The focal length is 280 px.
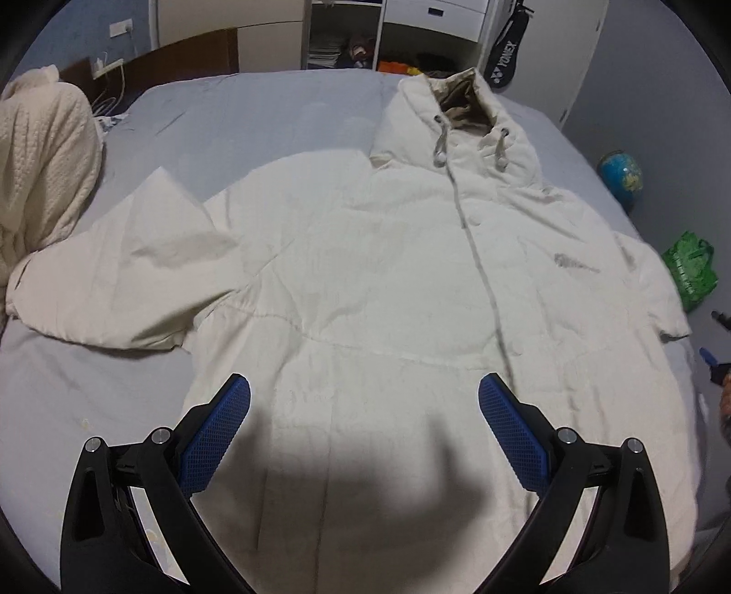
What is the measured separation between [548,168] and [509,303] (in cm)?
44.1

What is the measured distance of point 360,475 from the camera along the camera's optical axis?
0.14m

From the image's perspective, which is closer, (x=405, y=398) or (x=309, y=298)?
(x=405, y=398)

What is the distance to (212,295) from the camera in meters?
0.18

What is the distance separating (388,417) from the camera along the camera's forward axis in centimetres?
16.1

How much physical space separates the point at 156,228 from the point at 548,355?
36.6 centimetres

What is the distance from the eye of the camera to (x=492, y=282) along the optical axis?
0.798ft

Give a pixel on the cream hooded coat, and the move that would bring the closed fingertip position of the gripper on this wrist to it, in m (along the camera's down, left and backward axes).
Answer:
(389,274), offset (-0.055, -0.020, -0.105)

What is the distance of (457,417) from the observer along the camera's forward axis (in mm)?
167

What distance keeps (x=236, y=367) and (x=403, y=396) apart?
0.11 metres

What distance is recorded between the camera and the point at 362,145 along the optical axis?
1.309ft

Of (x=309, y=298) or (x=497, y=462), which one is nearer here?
(x=497, y=462)

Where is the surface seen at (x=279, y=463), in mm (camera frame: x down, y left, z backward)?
(90, 48, -130)

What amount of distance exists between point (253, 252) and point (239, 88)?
706 mm

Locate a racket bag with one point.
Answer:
(503, 60)

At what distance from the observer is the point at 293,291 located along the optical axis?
0.669 feet

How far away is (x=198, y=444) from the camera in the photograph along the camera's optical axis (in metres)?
0.06

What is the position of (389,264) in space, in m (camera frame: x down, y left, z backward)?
(-0.030, -0.021, -0.241)

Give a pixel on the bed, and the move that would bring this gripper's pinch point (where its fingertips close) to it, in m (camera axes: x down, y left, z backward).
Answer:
(256,119), offset (-0.392, 0.217, -0.313)

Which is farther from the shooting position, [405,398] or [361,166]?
[361,166]
